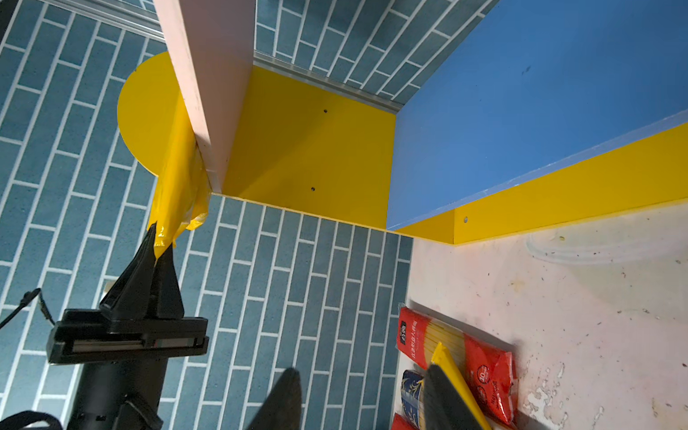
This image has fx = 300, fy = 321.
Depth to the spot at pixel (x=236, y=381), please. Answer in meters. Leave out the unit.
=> 0.613
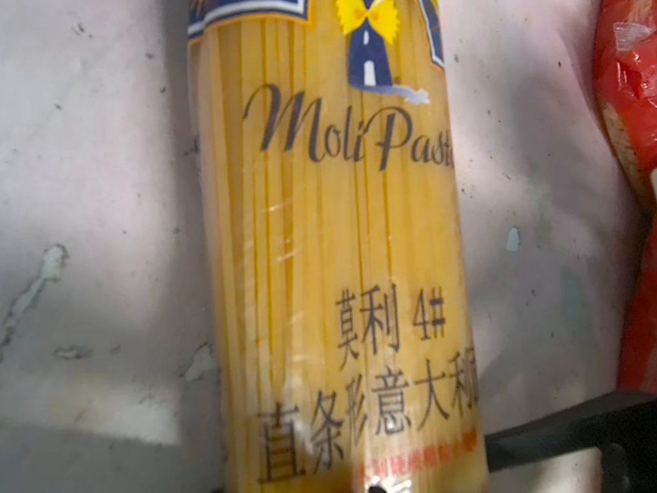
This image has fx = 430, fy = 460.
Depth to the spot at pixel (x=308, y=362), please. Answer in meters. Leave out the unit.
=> 0.083
